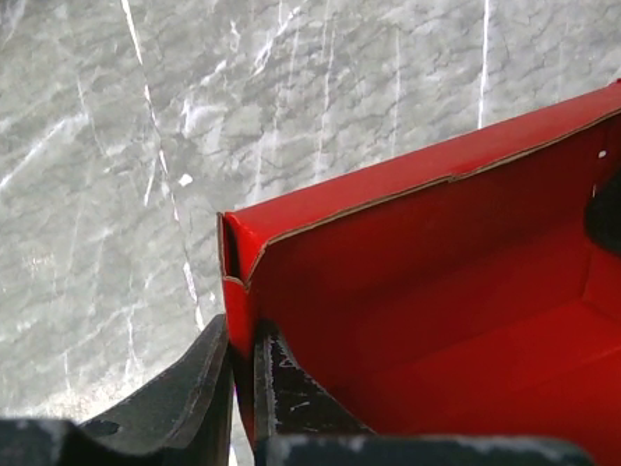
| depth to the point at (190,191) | 27 cm. |
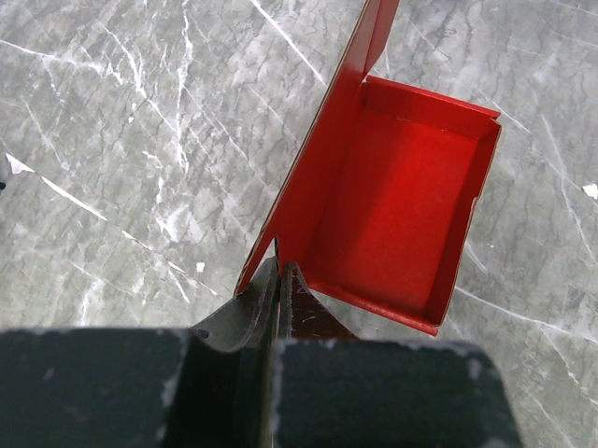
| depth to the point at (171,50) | 27 cm. |
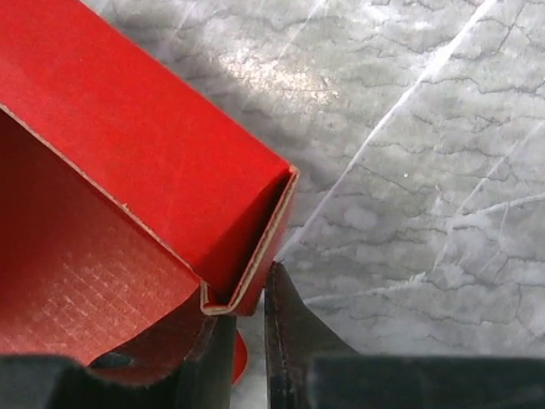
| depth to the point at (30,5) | 10 cm. |
